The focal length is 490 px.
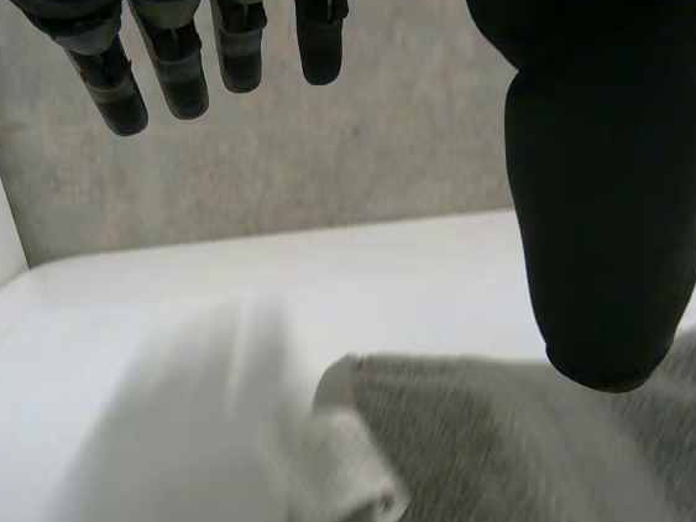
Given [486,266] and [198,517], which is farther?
[486,266]

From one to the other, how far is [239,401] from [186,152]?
33.6 cm

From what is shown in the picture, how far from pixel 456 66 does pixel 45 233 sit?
1.520ft

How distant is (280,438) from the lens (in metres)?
0.21

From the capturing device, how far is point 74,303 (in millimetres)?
376

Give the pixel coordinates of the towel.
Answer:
[523, 463]

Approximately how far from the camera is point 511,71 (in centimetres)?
51.1

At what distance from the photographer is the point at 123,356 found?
286 mm

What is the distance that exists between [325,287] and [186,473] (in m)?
0.20

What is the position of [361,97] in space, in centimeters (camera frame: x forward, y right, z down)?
(50.0, 1.4, -16.8)

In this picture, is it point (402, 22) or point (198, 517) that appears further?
point (402, 22)

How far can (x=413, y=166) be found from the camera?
529 mm

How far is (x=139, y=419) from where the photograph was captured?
225 millimetres

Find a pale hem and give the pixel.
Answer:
(344, 468)

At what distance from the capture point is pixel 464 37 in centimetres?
49.4

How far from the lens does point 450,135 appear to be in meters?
0.52

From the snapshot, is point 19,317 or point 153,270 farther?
point 153,270

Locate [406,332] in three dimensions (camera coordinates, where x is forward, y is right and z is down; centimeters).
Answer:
(29.1, 3.5, 4.3)

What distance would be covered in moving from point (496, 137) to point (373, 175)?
0.457 feet
